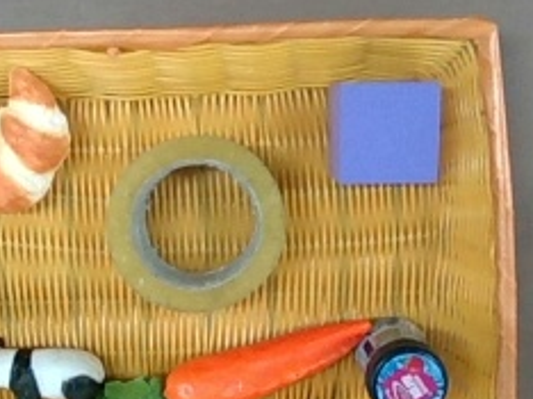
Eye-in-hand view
In three-dimensional space, how far apart are the tape at (192, 290) and the small bottle at (399, 363)? A rough figure will do. Don't use digits. -> Five inches.
Could you work out the distance between the carrot at (222, 381) and the cube at (383, 119)? A rough figure will do. Don't use digits. -> Eight inches.
For my lab report, what is the width of the tape? A rough figure will do. Don't use digits. -> Four inches.
